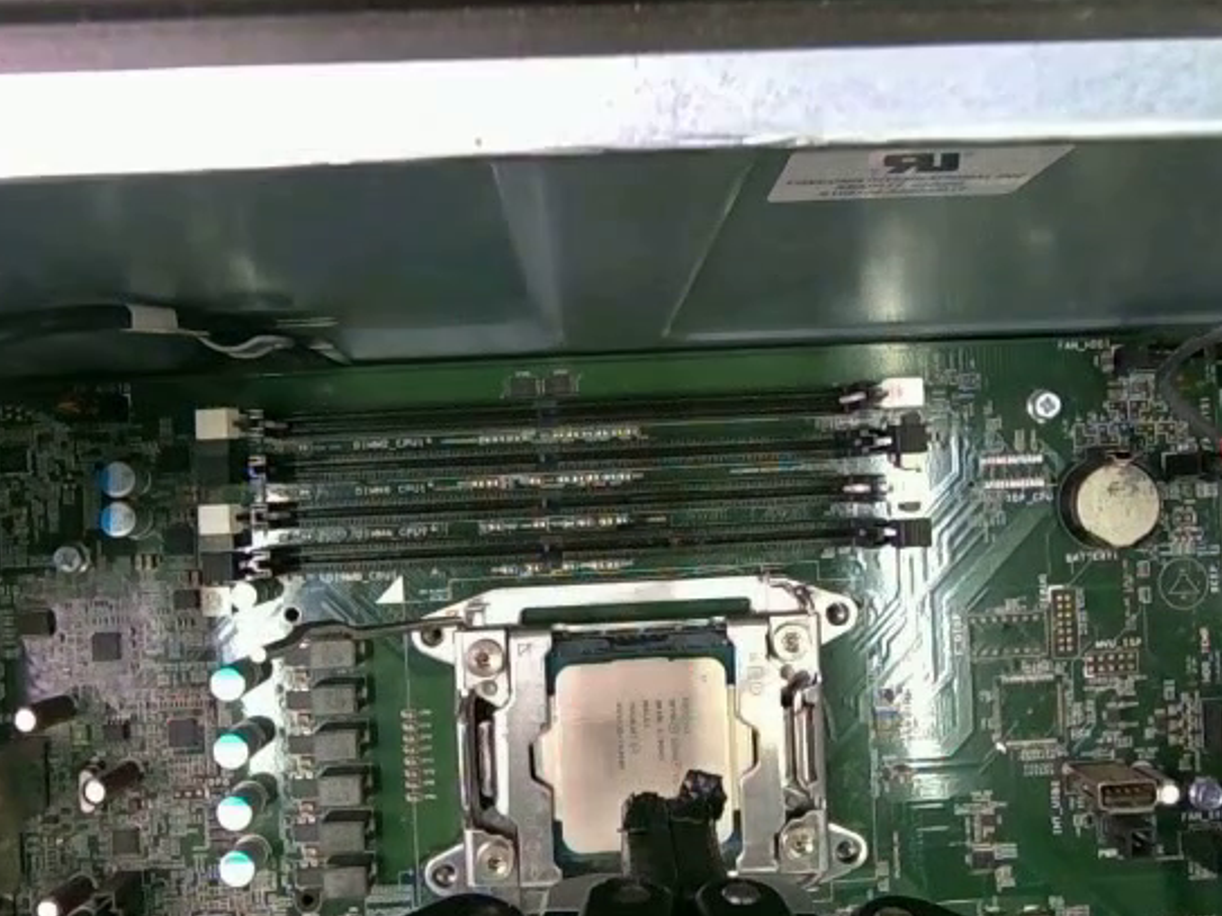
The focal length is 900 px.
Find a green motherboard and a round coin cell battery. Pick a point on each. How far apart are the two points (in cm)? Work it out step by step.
Green motherboard: at (977, 608), depth ≈ 21.3 cm
Round coin cell battery: at (1112, 496), depth ≈ 20.8 cm
Gap across the image ≈ 4.0 cm
Depth gap = 21.3 − 20.8 = 0.5 cm
Total distance = √(gap across the image² + depth gap²) = √(4.0² + 0.5²) = 4.0 cm
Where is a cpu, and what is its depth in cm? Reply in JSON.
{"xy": [651, 721], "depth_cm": 20.2}
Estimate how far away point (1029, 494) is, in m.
0.214
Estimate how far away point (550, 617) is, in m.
0.207
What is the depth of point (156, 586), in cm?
20.7
